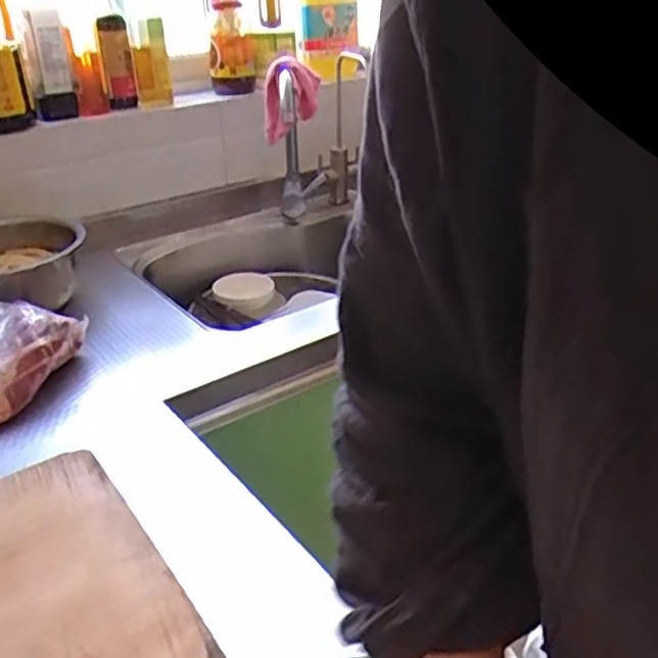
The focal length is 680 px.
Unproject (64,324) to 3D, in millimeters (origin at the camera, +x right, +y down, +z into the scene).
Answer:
(-325, -6, 837)

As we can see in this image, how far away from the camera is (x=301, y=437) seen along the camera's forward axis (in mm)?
979

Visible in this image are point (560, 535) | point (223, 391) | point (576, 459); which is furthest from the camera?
point (223, 391)

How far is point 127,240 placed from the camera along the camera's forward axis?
1.23 meters

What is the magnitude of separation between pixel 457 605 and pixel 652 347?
0.17m

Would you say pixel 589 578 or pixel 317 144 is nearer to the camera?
pixel 589 578

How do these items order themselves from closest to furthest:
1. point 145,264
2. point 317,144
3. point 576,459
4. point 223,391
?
point 576,459 → point 223,391 → point 145,264 → point 317,144

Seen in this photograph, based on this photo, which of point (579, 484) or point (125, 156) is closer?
point (579, 484)

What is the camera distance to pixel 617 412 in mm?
201

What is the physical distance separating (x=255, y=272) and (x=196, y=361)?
238 mm

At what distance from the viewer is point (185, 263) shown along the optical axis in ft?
4.22

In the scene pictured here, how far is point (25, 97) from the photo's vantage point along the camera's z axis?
1133 mm

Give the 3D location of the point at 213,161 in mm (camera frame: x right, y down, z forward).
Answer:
(-234, -337, 1373)

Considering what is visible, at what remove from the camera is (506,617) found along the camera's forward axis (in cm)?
31.2

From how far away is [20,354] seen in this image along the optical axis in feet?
2.56

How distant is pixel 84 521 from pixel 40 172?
784 mm

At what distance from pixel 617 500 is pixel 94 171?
3.969 ft

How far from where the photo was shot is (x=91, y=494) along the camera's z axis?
0.61 meters

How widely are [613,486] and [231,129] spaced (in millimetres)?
1301

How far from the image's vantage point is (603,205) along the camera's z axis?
0.20 metres

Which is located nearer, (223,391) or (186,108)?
(223,391)

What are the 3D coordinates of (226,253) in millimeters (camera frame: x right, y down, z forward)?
(-202, -148, 1338)

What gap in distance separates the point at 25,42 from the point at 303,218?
579 millimetres
